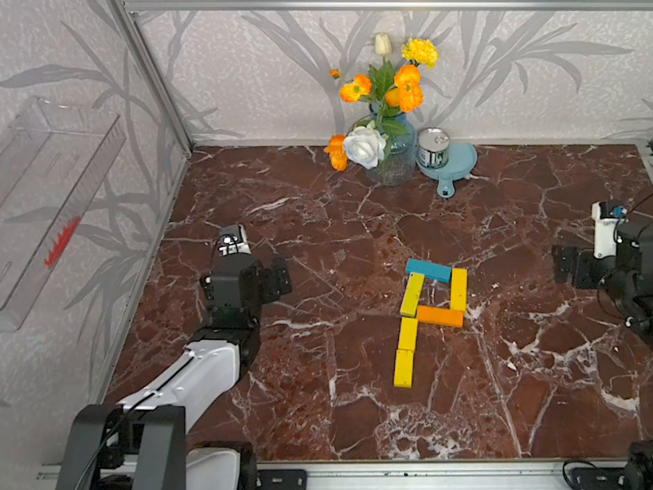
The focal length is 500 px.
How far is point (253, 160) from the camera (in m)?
1.211
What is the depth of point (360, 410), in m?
0.839
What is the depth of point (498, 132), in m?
1.260
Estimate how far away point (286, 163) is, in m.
1.210
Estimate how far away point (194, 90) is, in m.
1.143
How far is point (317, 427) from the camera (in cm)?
81.9
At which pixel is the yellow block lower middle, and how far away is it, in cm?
(409, 326), 91.7 cm
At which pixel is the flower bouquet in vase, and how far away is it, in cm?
(381, 145), 84.8 cm
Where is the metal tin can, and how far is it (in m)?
(434, 143), 1.162 m
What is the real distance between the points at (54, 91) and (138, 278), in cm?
42.5
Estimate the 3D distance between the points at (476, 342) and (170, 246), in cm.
66.4
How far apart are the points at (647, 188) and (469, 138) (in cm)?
43.7
